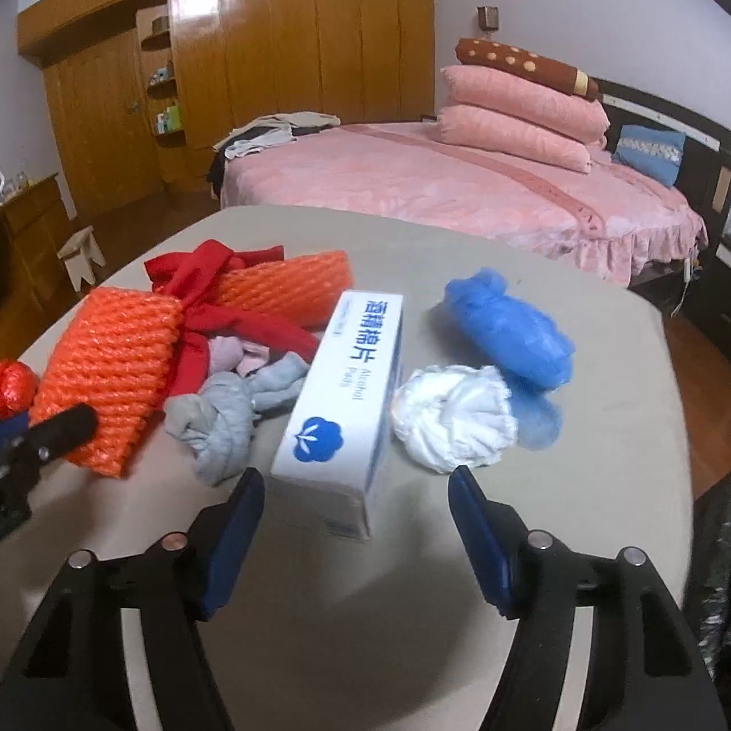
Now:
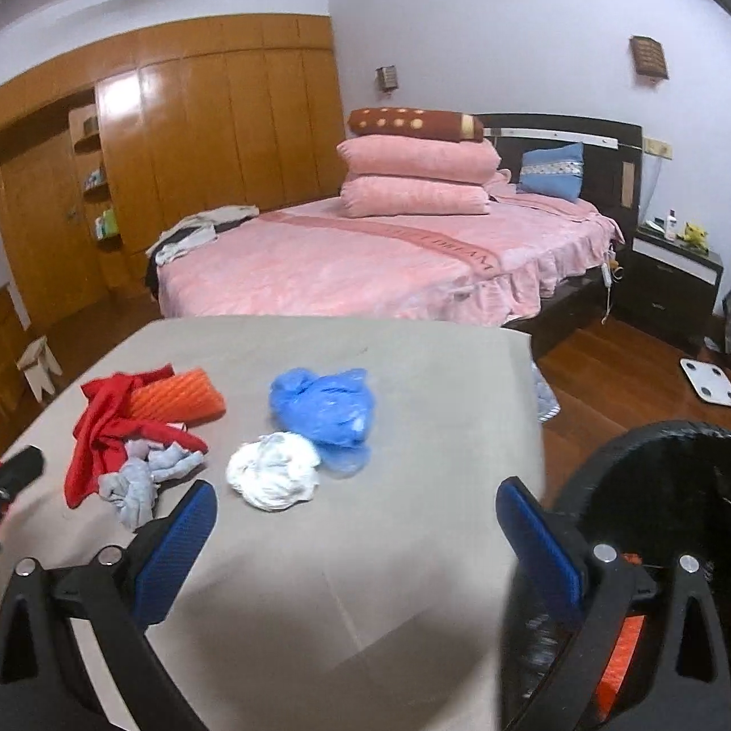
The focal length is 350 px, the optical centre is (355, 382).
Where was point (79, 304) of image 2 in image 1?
[131, 197]
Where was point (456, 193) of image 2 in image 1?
[559, 144]
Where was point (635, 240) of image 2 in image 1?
[721, 246]
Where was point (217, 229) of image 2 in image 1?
[295, 131]
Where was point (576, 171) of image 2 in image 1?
[675, 159]
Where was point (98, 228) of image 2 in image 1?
[160, 123]
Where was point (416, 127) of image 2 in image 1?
[529, 70]
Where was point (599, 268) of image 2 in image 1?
[681, 262]
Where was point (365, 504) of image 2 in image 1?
[556, 478]
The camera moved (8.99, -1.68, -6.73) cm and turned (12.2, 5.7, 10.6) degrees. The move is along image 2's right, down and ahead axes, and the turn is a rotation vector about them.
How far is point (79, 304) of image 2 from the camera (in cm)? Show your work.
Same point in image 1: (131, 197)
Lens distortion: too large to triangulate
Estimated depth ≈ 263.0 cm
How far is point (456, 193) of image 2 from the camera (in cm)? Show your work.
Same point in image 1: (559, 144)
Lens distortion: too large to triangulate
Estimated depth ≈ 115.1 cm
